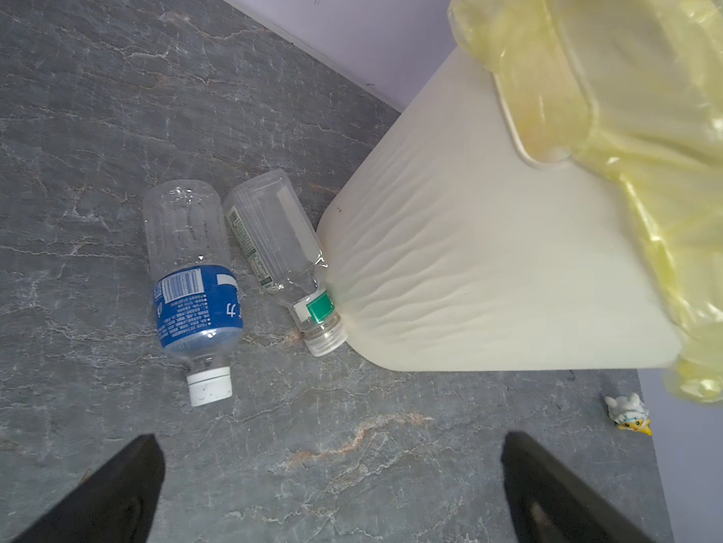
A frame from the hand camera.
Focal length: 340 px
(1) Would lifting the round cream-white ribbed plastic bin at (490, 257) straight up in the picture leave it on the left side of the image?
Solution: No.
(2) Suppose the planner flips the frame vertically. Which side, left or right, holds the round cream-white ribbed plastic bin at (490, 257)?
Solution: Right.
